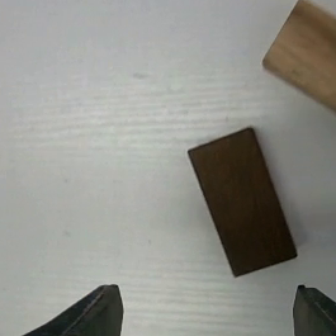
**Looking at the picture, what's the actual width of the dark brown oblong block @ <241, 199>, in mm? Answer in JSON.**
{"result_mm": 29}

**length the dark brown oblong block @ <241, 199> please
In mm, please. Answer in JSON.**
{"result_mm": 58}

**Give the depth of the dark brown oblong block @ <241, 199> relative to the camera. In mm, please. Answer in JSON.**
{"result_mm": 214}

